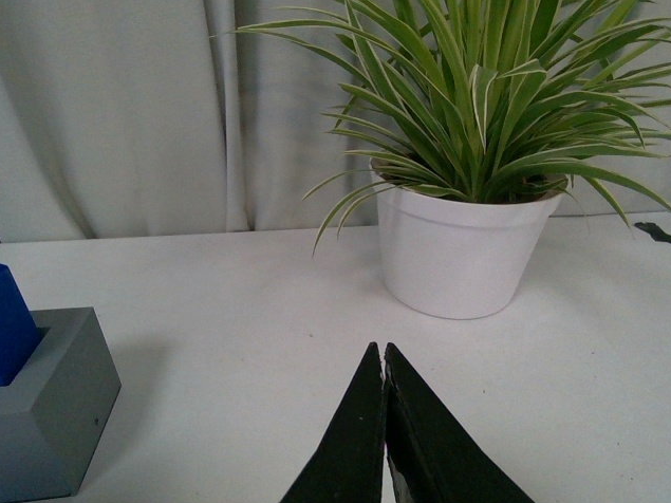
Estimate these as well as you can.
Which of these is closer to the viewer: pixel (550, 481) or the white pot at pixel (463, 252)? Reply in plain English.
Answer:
Checking pixel (550, 481) against the white pot at pixel (463, 252), the one with less depth is pixel (550, 481).
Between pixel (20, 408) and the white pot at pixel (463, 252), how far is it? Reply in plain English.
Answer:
A string stretched from the white pot at pixel (463, 252) to pixel (20, 408) would measure 31.1 cm.
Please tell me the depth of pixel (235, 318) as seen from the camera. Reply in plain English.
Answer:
Along the camera's viewing axis, pixel (235, 318) is 40.4 cm out.
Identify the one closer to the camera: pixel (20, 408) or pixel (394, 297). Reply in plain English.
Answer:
Pixel (20, 408) and pixel (394, 297) differ in depth, and the closer of them is pixel (20, 408).
